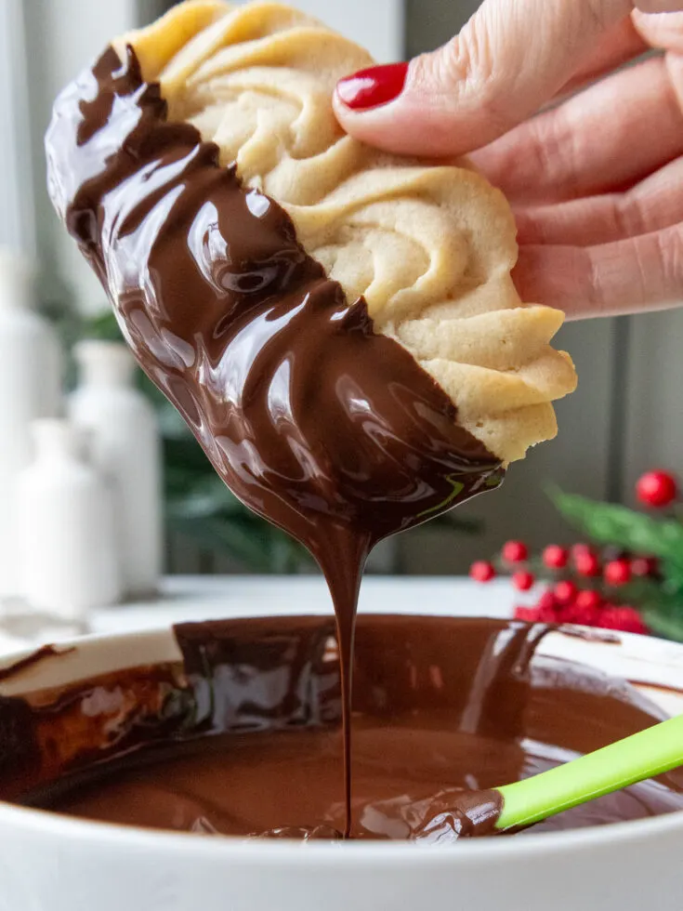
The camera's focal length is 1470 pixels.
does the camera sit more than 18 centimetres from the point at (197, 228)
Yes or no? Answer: Yes
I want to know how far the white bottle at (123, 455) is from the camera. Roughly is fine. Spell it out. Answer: Seventy-three centimetres
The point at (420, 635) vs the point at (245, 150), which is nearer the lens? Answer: The point at (245, 150)
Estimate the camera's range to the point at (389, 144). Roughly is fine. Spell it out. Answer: Thirty-five centimetres
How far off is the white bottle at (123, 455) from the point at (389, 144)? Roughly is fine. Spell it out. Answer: Forty-one centimetres
